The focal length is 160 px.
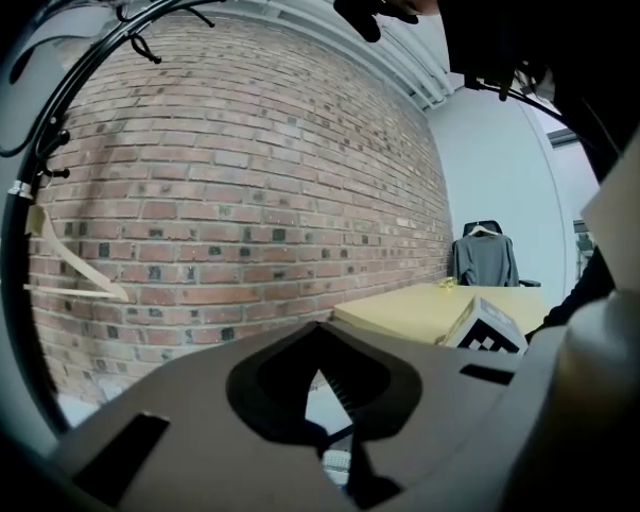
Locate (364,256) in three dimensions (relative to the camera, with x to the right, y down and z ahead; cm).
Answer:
(19.2, 0.3, 67.8)

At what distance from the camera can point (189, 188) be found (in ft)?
1.16

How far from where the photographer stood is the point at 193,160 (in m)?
0.35

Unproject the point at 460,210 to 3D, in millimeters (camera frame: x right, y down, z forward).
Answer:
(1423, -436, 1290)

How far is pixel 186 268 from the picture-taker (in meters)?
0.36

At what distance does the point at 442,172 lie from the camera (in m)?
1.32

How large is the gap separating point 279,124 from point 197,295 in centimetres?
64.5

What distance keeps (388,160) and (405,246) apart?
20.26 inches

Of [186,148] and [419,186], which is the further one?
[419,186]

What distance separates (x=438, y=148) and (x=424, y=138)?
15.40 inches

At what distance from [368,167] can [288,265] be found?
62.1 cm

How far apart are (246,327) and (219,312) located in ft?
0.30

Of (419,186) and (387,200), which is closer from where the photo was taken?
(387,200)

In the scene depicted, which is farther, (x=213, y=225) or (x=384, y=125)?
(x=384, y=125)

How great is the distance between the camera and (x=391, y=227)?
78.2 centimetres

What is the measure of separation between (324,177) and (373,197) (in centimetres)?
27.6

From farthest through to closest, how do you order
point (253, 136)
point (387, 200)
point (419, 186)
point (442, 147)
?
point (442, 147), point (419, 186), point (387, 200), point (253, 136)

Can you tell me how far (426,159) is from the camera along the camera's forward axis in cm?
111.7

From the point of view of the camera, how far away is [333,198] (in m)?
0.60

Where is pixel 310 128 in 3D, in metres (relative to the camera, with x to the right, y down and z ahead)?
(-0.037, -0.531, 0.549)

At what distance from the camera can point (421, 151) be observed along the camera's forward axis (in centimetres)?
109.3

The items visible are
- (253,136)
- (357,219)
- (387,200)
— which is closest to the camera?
(253,136)

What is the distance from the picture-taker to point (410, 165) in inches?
37.15
